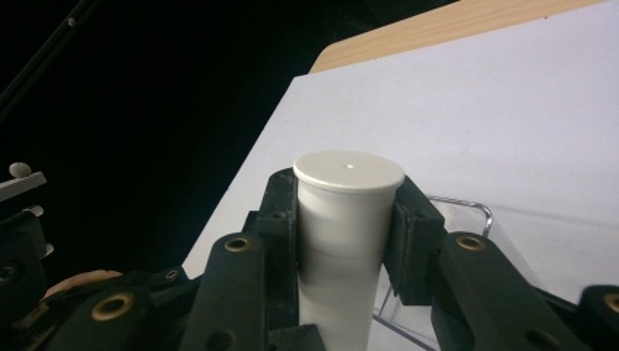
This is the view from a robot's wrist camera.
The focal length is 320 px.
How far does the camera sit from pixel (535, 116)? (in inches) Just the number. 9.6
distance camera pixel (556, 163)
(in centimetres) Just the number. 21.5
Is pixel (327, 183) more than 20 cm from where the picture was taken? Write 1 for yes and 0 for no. 0
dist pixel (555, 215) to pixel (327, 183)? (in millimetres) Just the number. 198
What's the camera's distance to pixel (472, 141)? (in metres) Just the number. 0.271
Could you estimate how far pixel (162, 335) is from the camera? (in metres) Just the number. 0.060
